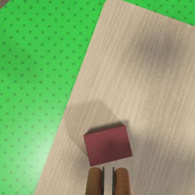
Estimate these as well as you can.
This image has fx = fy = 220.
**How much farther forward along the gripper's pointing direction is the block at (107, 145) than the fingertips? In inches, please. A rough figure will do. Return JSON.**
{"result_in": 2}

